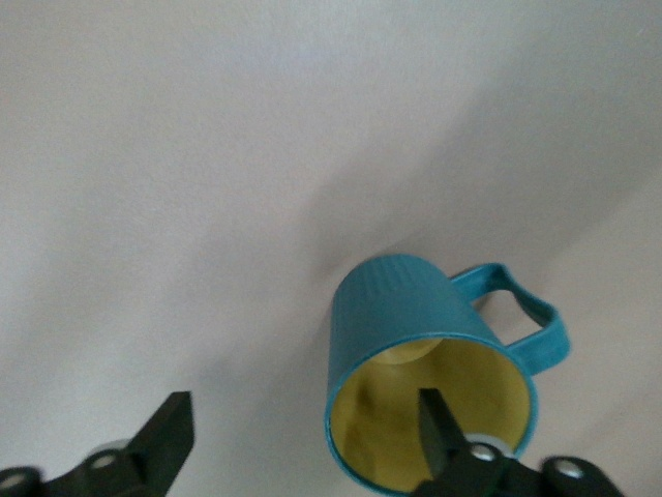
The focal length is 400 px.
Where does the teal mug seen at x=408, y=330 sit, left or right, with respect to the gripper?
right
